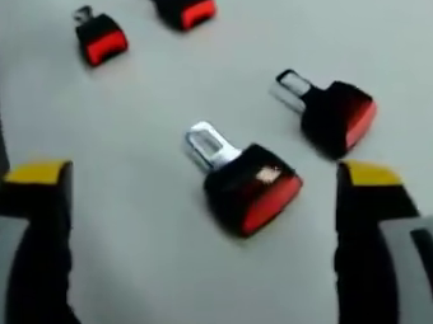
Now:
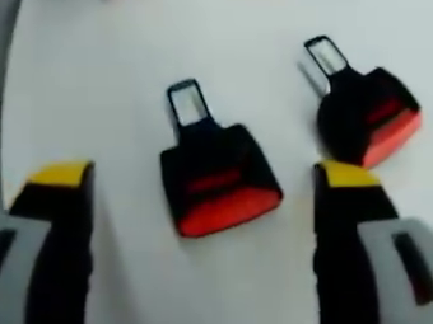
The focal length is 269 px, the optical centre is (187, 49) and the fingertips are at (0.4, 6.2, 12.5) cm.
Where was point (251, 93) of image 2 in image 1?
[243, 123]
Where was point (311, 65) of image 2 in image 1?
[283, 92]
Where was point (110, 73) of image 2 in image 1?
[121, 135]
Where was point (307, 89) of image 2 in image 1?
[285, 111]
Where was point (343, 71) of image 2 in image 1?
[310, 91]
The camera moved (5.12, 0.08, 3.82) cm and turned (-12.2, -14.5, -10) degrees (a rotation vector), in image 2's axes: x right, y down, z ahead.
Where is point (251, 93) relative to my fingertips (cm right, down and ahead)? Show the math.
Same point in image 1: (243, 123)
Lens distortion: small
Corrected for the turn = (243, 123) rotated by (12.2, 14.5, 10) degrees = (306, 82)
Shift in x = 306 - 251 = 55 px
Pixels from centre = 306 - 187 = 119 px
Depth = (focal length * move right - pixels from centre * move ahead) / shift = (269 * 5.12 - 119 * 3.82) / 55 = (1377.28 - 454.58) / 55 = 922.7 / 55 = 16.8 cm
Right of the camera = (x - centre x) * depth / focal length = (251 - 187) * 16.8 / 269 = 4.0 cm
Down from the camera = (y - centre y) * depth / focal length = (93 - 49) * 16.8 / 269 = 2.7 cm
From the fingertips = (right, down, depth) - fingertips = (4.0, 2.7, 16.8) - (0.4, 6.2, 12.5) = (3.6, -3.5, 4.3) cm
Between the fingers? no
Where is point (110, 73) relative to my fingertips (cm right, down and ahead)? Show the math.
Same point in image 1: (121, 135)
Lens distortion: small
Corrected for the turn = (121, 135) rotated by (12.2, 14.5, 10) degrees = (183, 67)
Shift in x = 183 - 110 = 73 px
Pixels from centre = 183 - 187 = -4 px
Depth = (focal length * move right - pixels from centre * move ahead) / shift = (269 * 5.12 - (-4) * 3.82) / 73 = (1377.28 - (-15.28)) / 73 = 1392.56 / 73 = 19.1 cm
Right of the camera: about -5.7 cm
Down from the camera: about 1.8 cm
From the fingertips = (right, down, depth) - fingertips = (-5.7, 1.8, 19.1) - (0.4, 6.2, 12.5) = (-6.1, -4.4, 6.6) cm
Between the fingers? no
